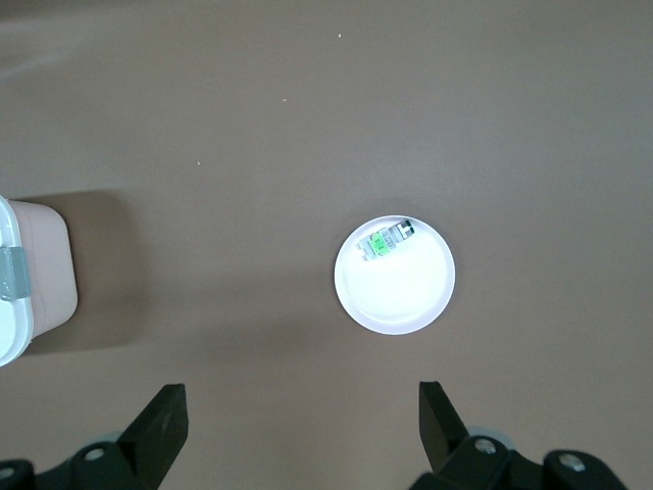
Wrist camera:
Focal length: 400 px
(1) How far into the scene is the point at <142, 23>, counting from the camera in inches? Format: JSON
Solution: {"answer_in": 24.1}
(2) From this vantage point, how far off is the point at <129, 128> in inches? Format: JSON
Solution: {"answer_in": 24.5}
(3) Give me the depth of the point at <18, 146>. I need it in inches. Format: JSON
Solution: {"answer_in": 24.9}
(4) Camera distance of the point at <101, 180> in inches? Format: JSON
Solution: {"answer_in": 24.8}
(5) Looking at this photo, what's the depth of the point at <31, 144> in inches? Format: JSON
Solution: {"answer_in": 24.8}
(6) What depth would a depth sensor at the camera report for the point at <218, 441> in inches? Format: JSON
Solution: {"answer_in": 25.7}
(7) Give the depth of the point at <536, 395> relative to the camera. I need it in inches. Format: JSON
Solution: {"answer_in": 24.7}
